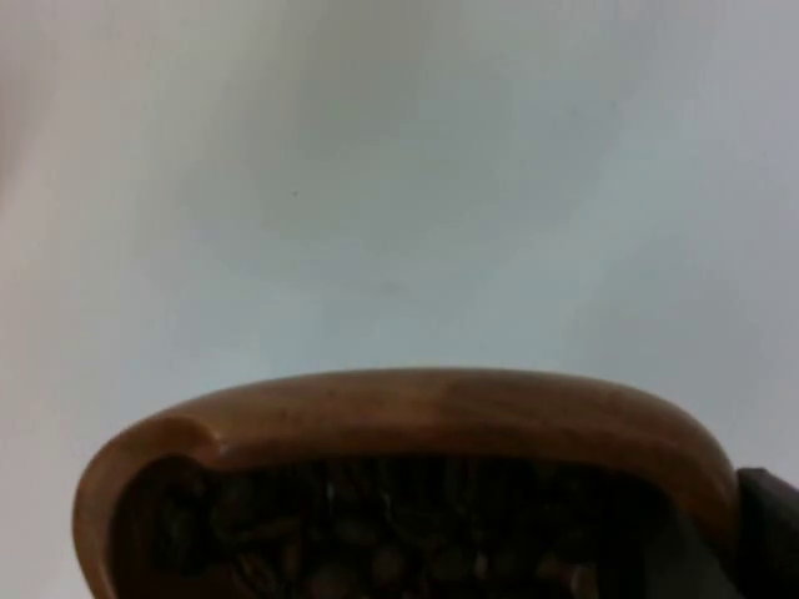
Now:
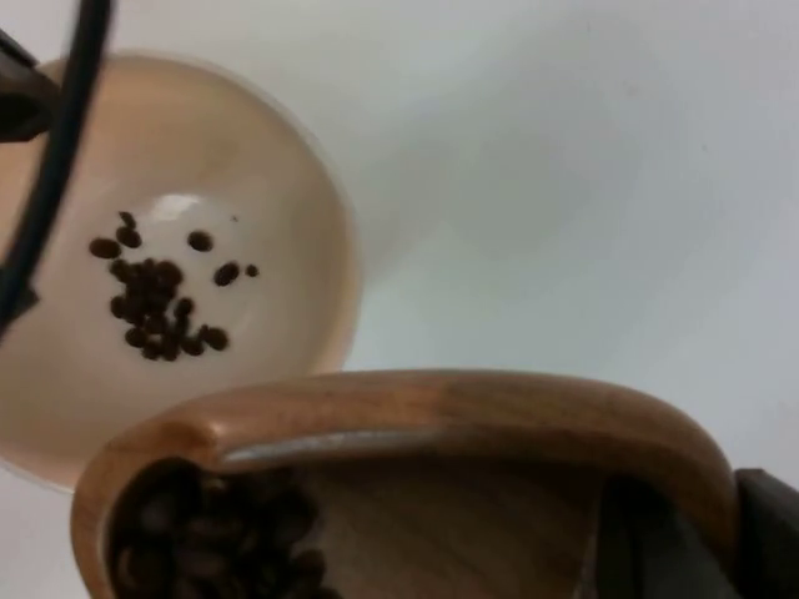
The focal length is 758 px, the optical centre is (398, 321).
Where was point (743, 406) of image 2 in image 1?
[520, 131]
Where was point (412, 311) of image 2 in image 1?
[101, 160]
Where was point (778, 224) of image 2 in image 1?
out of view
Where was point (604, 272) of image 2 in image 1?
[310, 32]
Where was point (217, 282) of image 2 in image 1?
out of view
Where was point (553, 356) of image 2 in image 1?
[290, 153]
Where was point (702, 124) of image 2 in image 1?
out of view
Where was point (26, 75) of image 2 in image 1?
out of view
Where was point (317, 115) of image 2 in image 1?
out of view
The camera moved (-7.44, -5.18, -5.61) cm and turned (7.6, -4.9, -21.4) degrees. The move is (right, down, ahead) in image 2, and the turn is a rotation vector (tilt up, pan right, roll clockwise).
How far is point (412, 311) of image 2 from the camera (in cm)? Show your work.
Match in image 1: (101, 160)
Lens distortion: small
Without the rotation = (101, 160) rotated by (-7.6, 4.9, 21.4) degrees = (235, 183)
Parallax in x = 235 − 412 = -177 px
Pixels from centre = 235 − 398 = -163 px
Depth = (focal length × move right − pixels from centre × move ahead) / parallax = (758 × (-7.44) − (-163) × (-5.61)) / (-177) = (-5639.52 − 914.43) / (-177) = -6553.95 / (-177) = 37.0 cm
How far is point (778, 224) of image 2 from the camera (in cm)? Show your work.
Match in image 1: out of view, so can't triangulate
Estimated depth ≈ 38.3 cm
